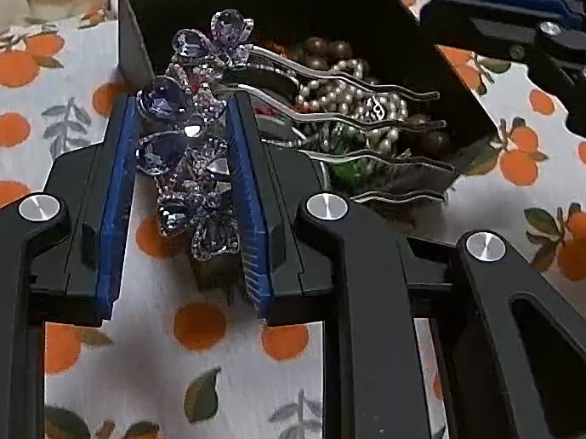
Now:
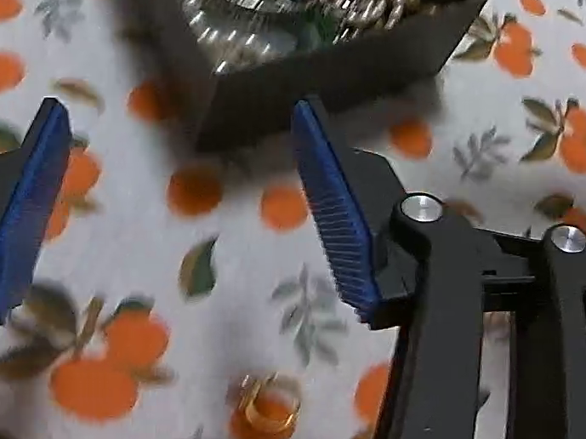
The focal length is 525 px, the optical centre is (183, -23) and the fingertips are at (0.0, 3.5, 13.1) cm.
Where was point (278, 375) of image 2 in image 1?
out of view
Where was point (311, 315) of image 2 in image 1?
[305, 433]
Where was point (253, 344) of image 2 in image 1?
out of view
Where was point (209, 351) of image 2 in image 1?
out of view
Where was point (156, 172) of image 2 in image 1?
[163, 307]
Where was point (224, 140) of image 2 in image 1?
[229, 276]
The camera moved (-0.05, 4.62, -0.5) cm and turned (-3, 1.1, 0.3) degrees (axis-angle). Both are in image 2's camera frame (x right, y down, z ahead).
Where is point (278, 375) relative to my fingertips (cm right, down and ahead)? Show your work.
Same point in image 1: out of view, so can't triangulate
Depth by eye ≈ 13.3 cm
Right of the camera ≈ 3.1 cm
Down from the camera ≈ 13.0 cm
From the fingertips = (right, down, depth) − fingertips = (3.1, 13.0, 13.3) − (0.0, 3.5, 13.1) = (3.1, 9.5, 0.2) cm
Between the fingers? no
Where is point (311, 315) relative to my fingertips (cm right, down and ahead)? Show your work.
Same point in image 1: (305, 433)
Lens distortion: too large to triangulate
Depth by eye ≈ 14.9 cm
Right of the camera ≈ 4.4 cm
Down from the camera ≈ 11.6 cm
From the fingertips = (right, down, depth) − fingertips = (4.4, 11.6, 14.9) − (0.0, 3.5, 13.1) = (4.4, 8.1, 1.8) cm
Between the fingers? no
